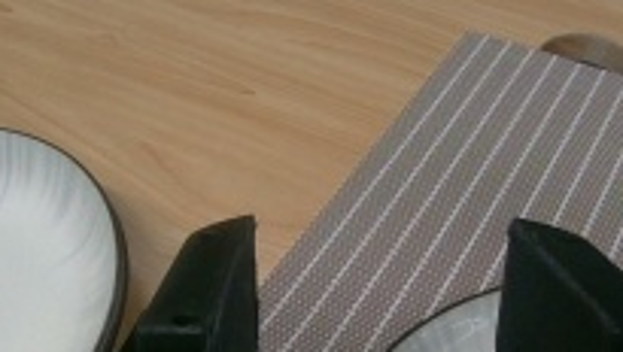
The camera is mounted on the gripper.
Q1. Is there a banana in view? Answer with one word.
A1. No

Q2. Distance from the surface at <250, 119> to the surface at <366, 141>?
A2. Roughly 5.9 cm.

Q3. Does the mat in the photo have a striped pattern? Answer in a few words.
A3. Yes, it has stripes.

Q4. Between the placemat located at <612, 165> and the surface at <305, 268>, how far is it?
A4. Roughly 14.7 cm.

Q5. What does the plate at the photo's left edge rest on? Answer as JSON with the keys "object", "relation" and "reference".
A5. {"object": "plate", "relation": "on", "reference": "wooden surface"}

